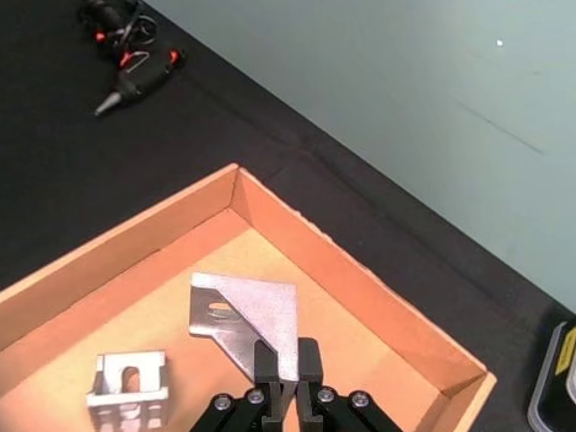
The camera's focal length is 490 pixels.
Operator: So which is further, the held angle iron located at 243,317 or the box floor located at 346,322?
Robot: The box floor
